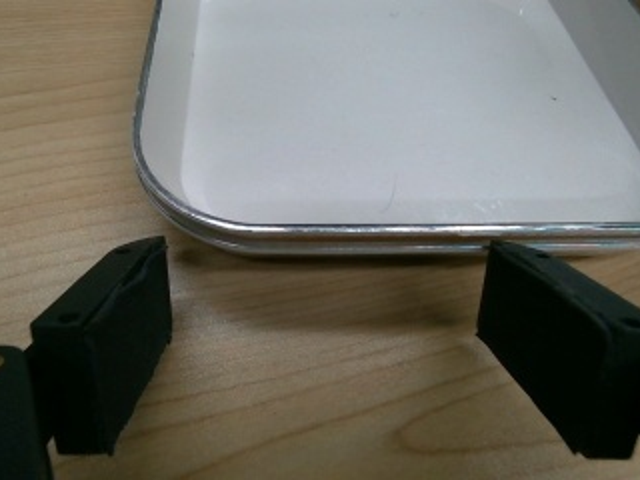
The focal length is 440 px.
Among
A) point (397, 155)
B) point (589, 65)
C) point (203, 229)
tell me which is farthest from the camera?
point (589, 65)

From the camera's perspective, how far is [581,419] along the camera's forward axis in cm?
6.9

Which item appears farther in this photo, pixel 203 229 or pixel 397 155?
pixel 397 155

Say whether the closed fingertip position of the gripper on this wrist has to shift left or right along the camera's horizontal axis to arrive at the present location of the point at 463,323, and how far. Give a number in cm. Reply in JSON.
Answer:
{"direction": "right", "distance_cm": 3.6}

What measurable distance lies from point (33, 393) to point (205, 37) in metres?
0.130

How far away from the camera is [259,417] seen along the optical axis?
0.308 ft

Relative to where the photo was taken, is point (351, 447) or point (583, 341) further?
point (351, 447)

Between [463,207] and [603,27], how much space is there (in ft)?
0.306

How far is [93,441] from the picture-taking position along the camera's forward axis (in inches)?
2.42

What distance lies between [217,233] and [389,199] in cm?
5.1

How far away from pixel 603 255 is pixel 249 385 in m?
0.105

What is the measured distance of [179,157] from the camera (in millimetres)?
117

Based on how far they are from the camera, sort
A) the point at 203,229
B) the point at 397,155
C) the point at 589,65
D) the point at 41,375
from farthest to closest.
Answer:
1. the point at 589,65
2. the point at 397,155
3. the point at 203,229
4. the point at 41,375

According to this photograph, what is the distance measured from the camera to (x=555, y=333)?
74mm

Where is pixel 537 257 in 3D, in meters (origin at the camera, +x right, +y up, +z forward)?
(0.040, -0.003, 0.085)

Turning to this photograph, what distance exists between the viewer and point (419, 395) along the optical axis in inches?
4.01

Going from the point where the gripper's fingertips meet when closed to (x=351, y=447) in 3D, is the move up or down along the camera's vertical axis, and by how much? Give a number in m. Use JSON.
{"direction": "down", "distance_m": 0.037}

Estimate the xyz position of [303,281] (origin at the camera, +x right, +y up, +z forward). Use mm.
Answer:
(-5, -11, 112)

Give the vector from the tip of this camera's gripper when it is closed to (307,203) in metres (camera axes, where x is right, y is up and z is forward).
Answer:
(-0.004, 0.017, 0.003)

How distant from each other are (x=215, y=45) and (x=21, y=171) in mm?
73

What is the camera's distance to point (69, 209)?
0.370 ft

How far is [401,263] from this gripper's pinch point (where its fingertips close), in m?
0.022

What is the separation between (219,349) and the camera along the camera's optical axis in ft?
0.328

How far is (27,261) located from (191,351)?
0.161 feet

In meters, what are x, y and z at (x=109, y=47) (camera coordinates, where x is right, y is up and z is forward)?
(-0.075, 0.068, 0.147)

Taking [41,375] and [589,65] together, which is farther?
[589,65]

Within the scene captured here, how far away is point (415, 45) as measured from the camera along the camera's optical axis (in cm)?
15.7
